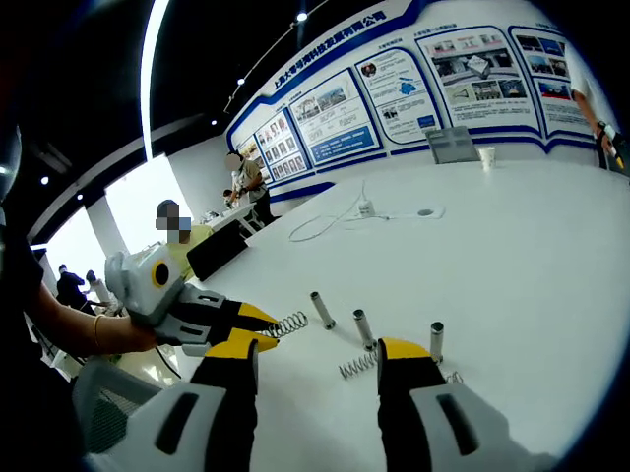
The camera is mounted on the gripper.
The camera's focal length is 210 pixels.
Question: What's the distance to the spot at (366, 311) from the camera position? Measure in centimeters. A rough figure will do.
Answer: 27 centimeters

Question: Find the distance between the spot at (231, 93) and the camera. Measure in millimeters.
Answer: 3010 millimeters

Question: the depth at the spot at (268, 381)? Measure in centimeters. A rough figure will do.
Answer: 21 centimeters

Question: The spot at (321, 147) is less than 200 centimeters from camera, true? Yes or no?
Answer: No

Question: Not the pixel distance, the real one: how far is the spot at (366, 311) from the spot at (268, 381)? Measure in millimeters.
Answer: 160 millimeters

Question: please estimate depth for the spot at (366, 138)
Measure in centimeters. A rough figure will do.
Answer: 218 centimeters

